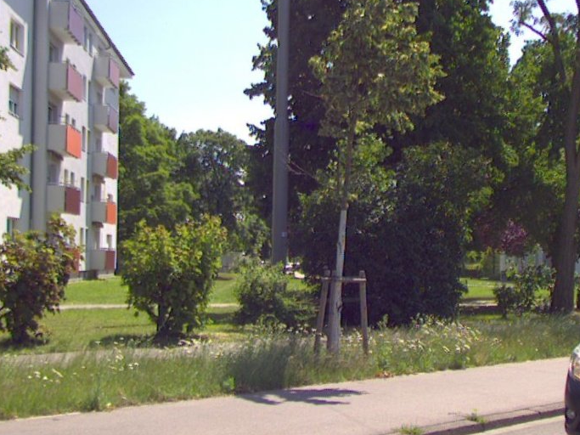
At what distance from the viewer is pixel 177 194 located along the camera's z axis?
232ft

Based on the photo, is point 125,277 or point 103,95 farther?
point 103,95

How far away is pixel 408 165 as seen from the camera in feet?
66.8

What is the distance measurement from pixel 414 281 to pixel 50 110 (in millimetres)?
26096

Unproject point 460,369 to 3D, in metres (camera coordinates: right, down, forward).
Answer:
(2.33, 2.00, 11.60)

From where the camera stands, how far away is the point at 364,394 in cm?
927

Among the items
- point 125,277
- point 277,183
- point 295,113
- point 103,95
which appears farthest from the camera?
point 103,95

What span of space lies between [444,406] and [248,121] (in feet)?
61.0

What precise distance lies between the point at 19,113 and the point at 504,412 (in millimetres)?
31260

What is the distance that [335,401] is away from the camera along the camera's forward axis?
8.71 meters

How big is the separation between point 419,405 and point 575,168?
54.0 feet

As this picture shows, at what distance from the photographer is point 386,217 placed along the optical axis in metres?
17.6

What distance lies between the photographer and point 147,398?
8.54m

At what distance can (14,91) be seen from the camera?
3547cm

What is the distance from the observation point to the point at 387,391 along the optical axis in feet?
31.2

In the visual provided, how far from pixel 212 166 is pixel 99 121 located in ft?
96.7

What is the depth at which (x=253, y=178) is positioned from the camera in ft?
83.7

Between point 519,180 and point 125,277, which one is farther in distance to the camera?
point 519,180

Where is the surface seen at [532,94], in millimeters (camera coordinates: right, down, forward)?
(8002, -3882, 28589)

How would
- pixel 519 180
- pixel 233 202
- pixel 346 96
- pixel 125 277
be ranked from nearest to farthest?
pixel 346 96 < pixel 125 277 < pixel 519 180 < pixel 233 202

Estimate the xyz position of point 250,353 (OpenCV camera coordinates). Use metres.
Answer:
(-0.48, 1.59, 10.18)

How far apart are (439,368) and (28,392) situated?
19.6 ft
